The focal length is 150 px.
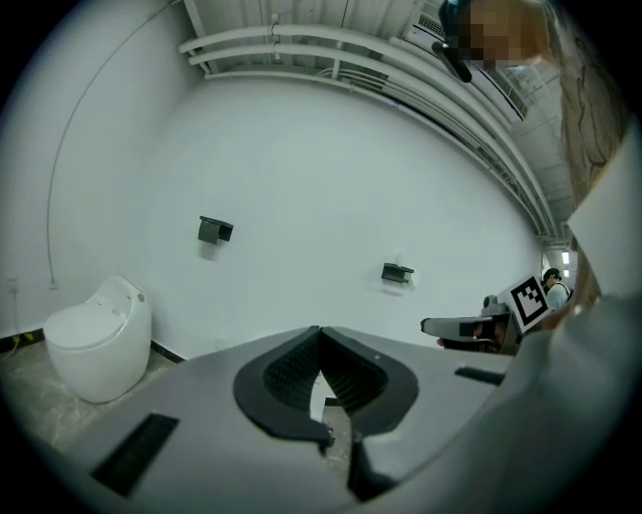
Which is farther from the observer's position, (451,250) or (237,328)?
(451,250)

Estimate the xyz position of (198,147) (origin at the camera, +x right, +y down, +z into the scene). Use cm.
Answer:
(-94.2, -81.7, 81.7)

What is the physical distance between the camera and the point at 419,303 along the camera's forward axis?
96.7 centimetres

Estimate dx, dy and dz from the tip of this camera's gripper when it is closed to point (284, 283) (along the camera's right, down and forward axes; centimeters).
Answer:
(-22.5, 12.1, 75.1)

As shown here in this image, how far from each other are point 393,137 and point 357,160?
19.13 inches

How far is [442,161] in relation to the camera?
109.2 cm

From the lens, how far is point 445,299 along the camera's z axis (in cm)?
100.6

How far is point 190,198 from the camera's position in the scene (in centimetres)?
80.5

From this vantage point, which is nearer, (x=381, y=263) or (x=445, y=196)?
(x=381, y=263)

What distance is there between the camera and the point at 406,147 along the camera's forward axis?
40.69 inches

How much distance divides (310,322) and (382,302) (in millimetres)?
483

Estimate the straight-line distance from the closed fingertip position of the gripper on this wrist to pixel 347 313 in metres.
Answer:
0.864

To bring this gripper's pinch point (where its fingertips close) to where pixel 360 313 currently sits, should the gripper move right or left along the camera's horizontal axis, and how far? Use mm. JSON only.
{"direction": "right", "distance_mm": 241}

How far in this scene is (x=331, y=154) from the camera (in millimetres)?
939

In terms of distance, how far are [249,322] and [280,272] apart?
0.370 m

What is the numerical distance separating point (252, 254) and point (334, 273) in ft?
1.651

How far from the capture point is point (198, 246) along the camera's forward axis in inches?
31.67

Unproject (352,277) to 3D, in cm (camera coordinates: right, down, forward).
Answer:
(19.2, 14.7, 91.3)

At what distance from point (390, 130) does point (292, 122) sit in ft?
2.724

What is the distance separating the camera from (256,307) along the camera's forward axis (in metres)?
0.833

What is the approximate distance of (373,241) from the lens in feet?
3.089

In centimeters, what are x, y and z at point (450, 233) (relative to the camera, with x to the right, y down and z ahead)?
(109.6, -17.3, 104.6)

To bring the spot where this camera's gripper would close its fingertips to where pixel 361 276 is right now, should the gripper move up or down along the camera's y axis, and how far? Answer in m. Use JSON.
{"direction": "down", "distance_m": 0.089}

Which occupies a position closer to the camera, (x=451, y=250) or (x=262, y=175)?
(x=262, y=175)

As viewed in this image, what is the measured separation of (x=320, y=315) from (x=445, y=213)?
4.242 feet
